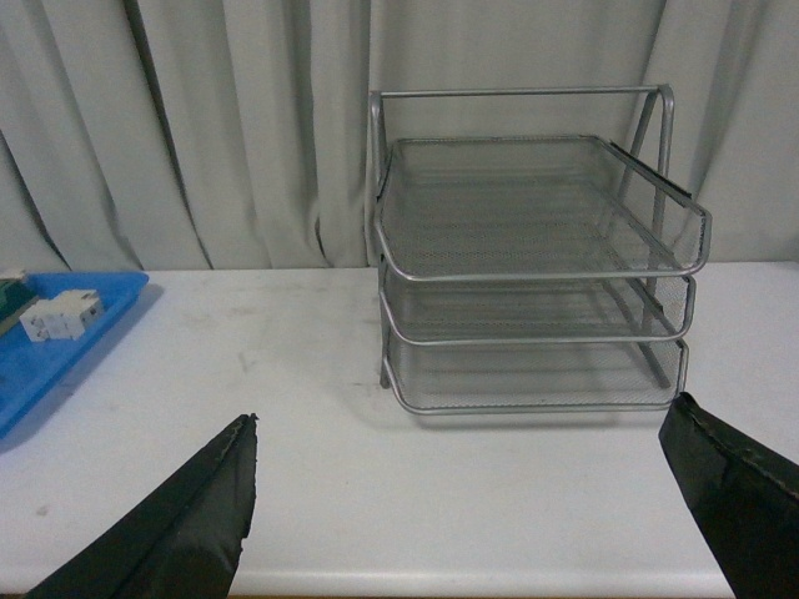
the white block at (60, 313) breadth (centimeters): 5.7
